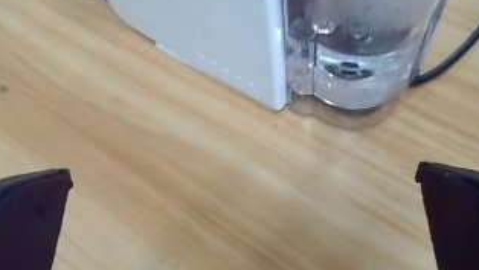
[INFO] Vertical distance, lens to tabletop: 27.6 cm
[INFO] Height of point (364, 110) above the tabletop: 1.8 cm
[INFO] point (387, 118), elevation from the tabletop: 0.0 cm
